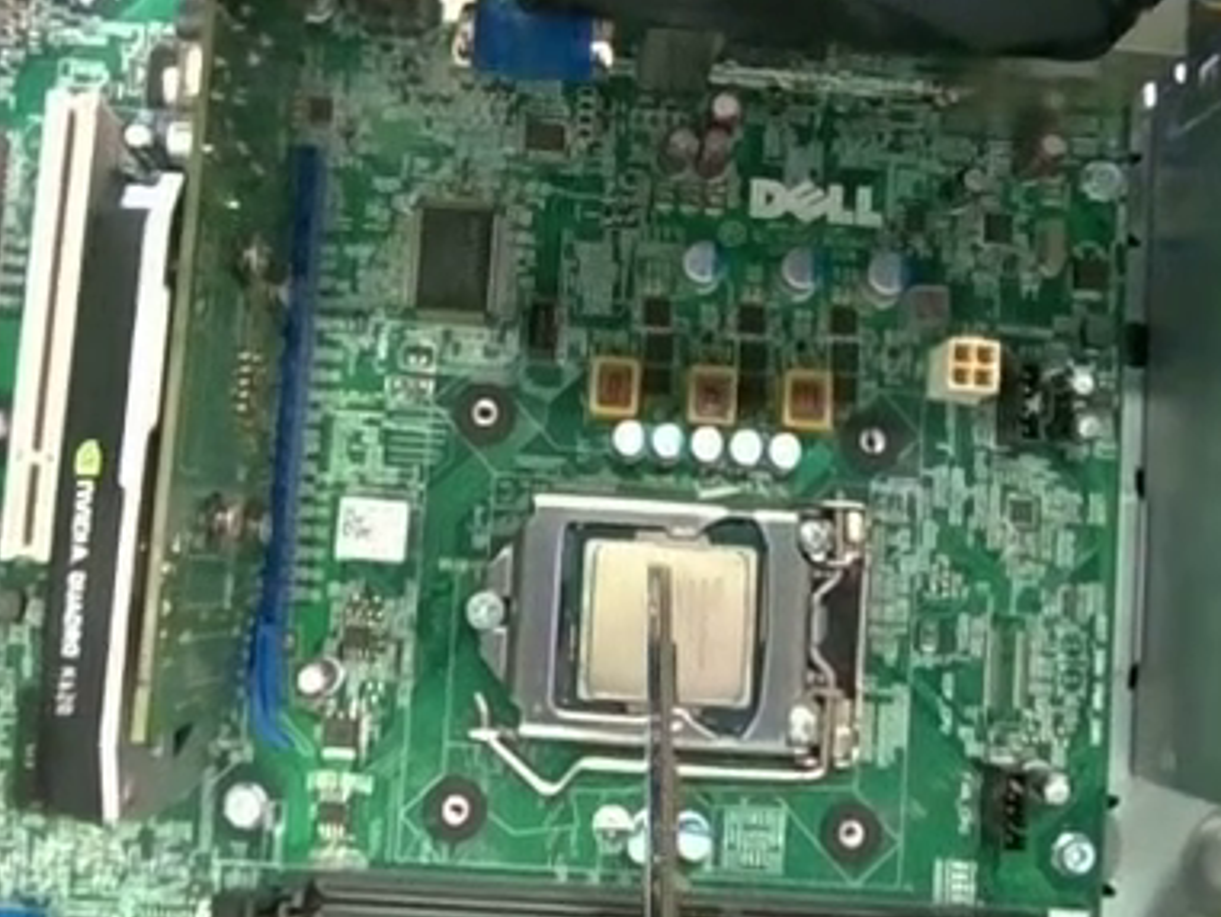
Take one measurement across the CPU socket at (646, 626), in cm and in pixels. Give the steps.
True size ≈ 6.7 cm
Endpoints: (508, 621), (860, 634)
Size in the image = √((860 - 508)² + (634 - 621)²) = 352 px
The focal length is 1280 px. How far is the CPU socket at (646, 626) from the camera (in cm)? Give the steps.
Depth = focal length × true size / size in the image = 1280 × 6.7 / 352 = 24.4 cm
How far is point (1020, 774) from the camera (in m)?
0.242
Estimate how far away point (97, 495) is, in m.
0.170
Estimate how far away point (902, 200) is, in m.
0.251
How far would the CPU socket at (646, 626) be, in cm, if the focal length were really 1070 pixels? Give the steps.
Depth = focal length × true size / size in the image = 1070 × 6.7 / 352 = 20.4 cm
